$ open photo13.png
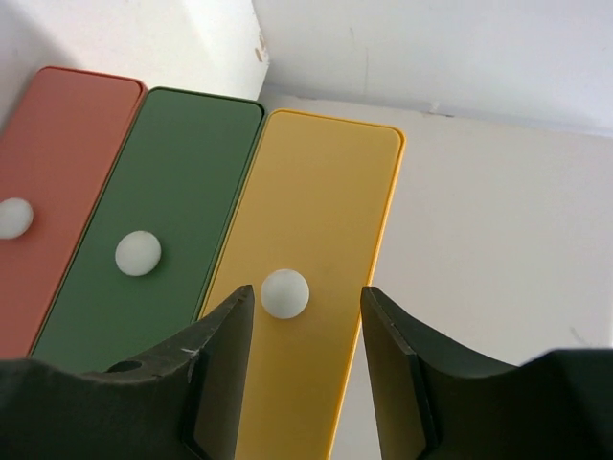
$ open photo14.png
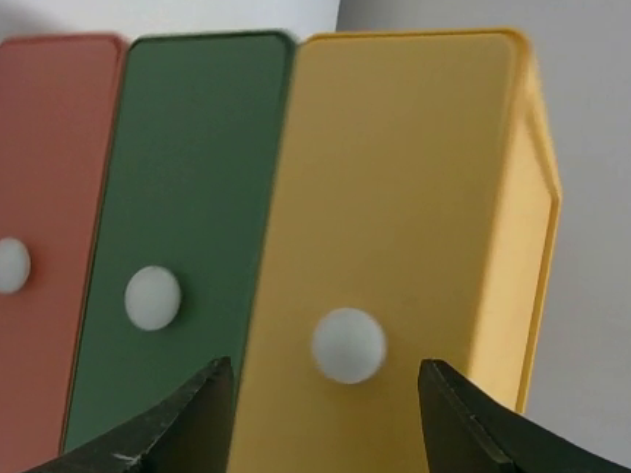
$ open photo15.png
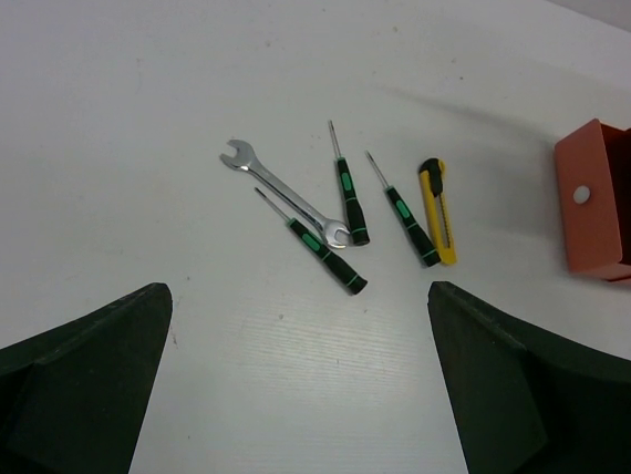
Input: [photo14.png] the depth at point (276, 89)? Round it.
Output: Around 0.18m
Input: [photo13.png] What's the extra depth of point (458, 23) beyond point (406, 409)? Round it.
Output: Around 0.36m
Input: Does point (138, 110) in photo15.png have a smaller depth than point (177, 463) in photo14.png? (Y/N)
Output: N
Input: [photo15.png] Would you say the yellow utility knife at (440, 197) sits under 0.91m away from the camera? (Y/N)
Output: Y
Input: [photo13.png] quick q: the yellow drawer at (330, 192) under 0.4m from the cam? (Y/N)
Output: Y
